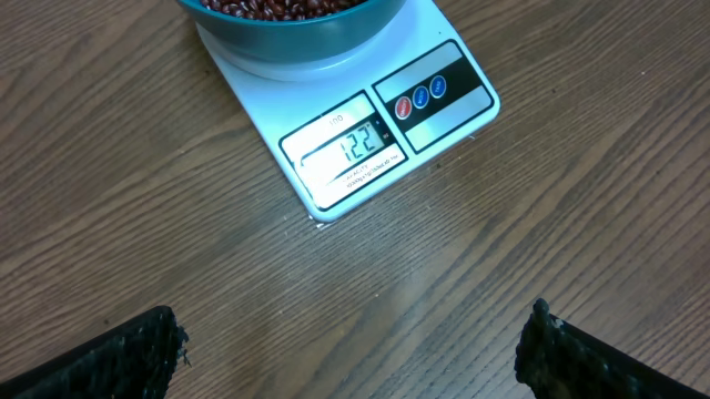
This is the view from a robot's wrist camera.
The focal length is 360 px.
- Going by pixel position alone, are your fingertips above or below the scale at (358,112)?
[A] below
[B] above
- A
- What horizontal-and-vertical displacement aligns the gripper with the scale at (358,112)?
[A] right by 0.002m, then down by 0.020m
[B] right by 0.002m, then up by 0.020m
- B
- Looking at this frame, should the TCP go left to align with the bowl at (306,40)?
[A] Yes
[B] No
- A
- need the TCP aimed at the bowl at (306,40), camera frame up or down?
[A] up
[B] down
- A
